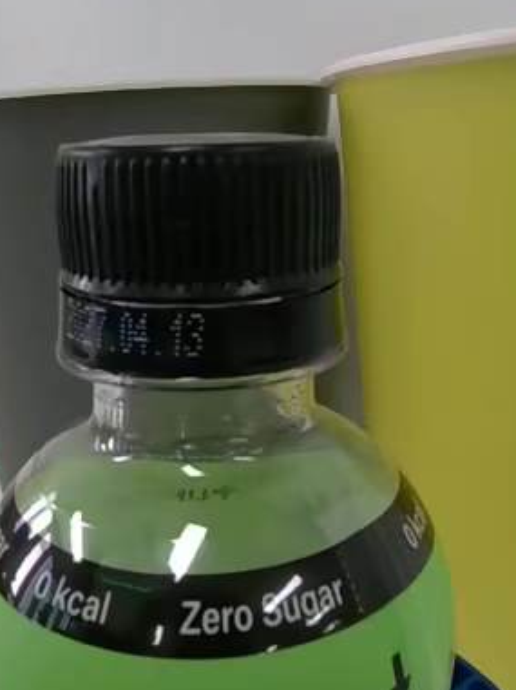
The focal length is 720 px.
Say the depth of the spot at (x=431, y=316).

Maybe 9.2 inches.

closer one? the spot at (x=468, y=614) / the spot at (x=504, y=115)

The spot at (x=504, y=115) is nearer the lens.

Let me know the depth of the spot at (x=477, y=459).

Roughly 9.4 inches.

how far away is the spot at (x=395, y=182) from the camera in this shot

About 9.1 inches.

